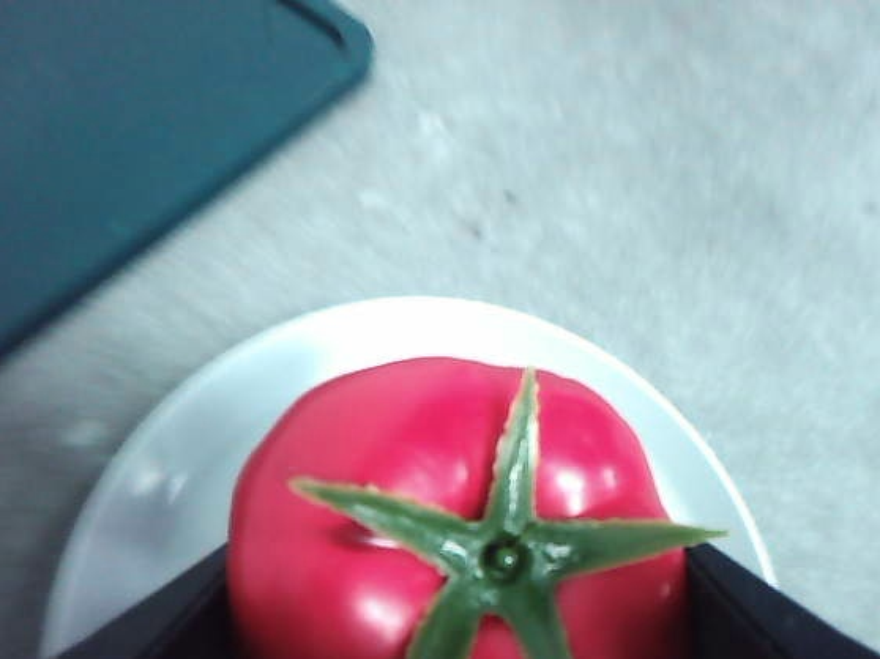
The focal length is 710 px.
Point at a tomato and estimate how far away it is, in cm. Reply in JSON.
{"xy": [549, 653], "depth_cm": 8.5}
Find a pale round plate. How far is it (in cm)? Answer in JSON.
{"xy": [153, 519], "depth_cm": 19.1}
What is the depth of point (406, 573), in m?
0.087
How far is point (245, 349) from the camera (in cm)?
20.9
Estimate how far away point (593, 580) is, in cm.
9.5
